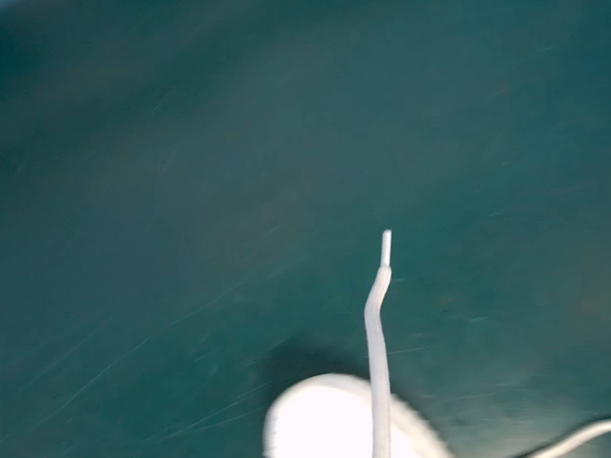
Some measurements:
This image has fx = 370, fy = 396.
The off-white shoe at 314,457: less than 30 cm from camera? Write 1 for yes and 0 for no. 1
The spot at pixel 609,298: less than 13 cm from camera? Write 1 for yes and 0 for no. 0
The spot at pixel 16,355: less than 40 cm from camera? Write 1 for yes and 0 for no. 1
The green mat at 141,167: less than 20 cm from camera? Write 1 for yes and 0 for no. 0
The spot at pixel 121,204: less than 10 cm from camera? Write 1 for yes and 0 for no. 0
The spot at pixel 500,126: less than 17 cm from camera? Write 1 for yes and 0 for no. 0
